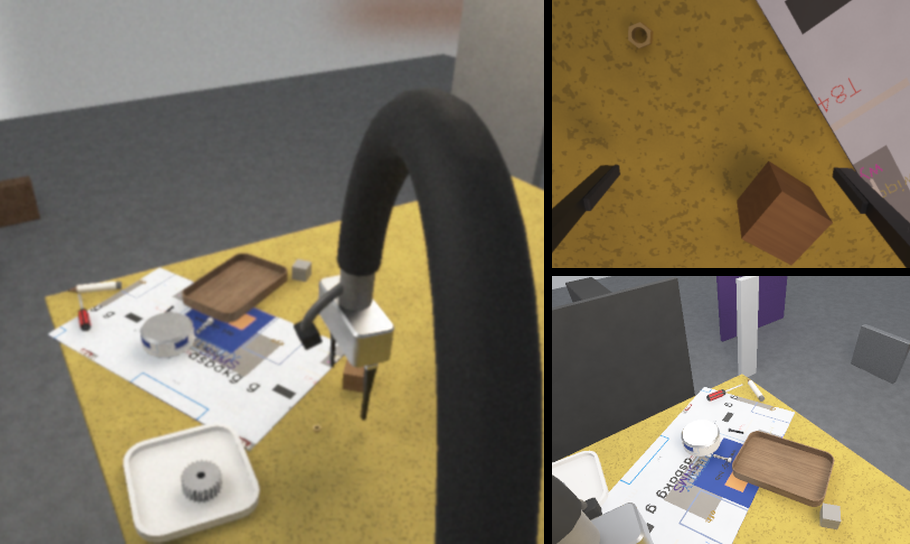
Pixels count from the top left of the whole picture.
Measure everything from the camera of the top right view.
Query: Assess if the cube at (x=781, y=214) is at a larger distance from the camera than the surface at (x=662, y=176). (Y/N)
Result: N
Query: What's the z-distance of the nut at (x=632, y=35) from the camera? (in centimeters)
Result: 11.4 centimeters.
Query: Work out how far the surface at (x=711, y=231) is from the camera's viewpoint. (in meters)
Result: Maybe 0.157 meters.
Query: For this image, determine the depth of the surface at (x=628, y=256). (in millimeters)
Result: Looks like 161 millimeters.
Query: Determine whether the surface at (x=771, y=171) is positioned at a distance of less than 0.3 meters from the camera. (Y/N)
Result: Y
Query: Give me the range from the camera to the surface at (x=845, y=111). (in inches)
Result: Roughly 5.2 inches from the viewpoint.
